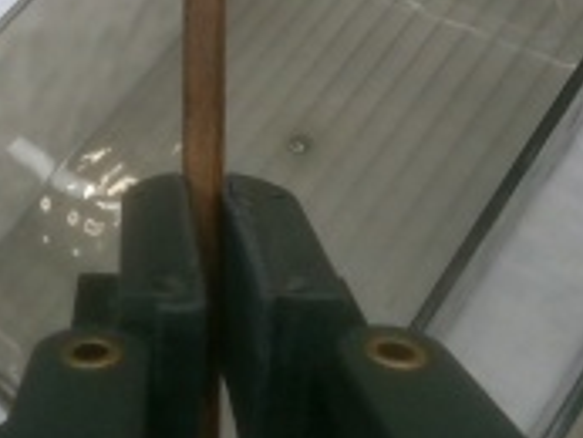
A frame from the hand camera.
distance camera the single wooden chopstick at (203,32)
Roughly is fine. Its depth is about 9 cm.
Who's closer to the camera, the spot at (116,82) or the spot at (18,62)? The spot at (18,62), by the look of it.
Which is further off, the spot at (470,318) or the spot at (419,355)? The more distant is the spot at (470,318).
